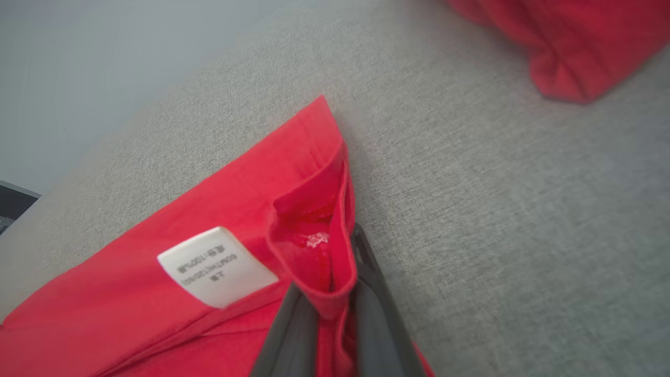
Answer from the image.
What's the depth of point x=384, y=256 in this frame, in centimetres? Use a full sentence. In camera coordinates, point x=384, y=256 has a depth of 10.8cm.
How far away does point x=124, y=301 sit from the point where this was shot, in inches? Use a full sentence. Point x=124, y=301 sits 5.6in from the camera.
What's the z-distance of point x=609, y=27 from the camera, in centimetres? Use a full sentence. From the lens, point x=609, y=27 is about 8.0cm away.
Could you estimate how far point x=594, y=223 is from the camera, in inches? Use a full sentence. From where the picture was taken, point x=594, y=223 is about 3.3in away.
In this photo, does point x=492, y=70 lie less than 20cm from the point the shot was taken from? yes
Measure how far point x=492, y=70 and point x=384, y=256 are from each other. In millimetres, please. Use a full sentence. Between point x=492, y=70 and point x=384, y=256, the distance is 99mm.
